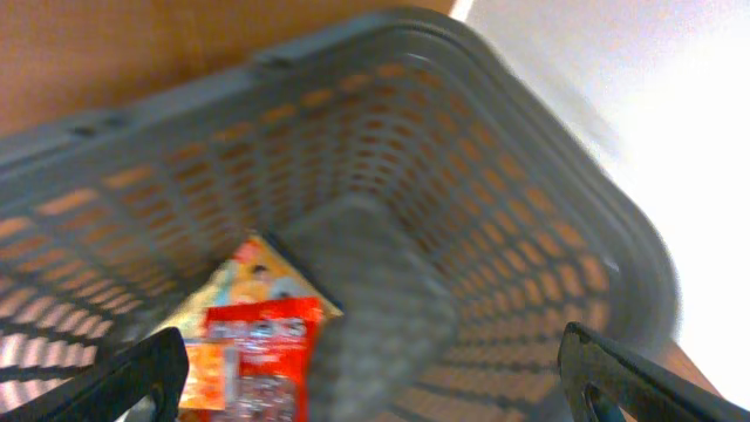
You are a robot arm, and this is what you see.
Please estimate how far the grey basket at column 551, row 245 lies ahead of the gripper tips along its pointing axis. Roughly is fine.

approximately 8 in

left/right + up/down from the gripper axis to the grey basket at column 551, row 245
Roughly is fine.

right 6 in; down 4 in

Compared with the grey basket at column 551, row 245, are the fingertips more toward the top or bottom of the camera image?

bottom

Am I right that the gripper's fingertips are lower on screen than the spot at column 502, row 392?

no

